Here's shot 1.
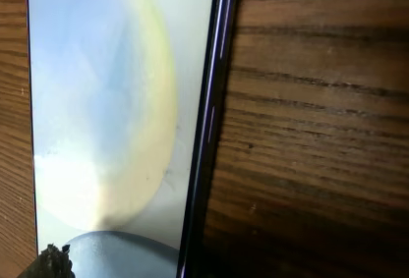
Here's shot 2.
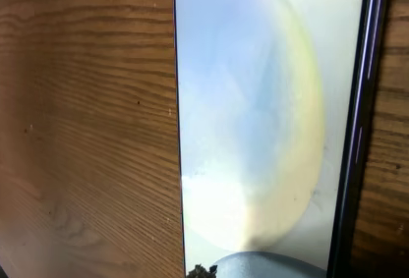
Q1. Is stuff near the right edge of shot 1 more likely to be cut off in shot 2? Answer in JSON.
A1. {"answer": "yes"}

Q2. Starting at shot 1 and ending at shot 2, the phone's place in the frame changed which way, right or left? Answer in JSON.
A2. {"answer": "right"}

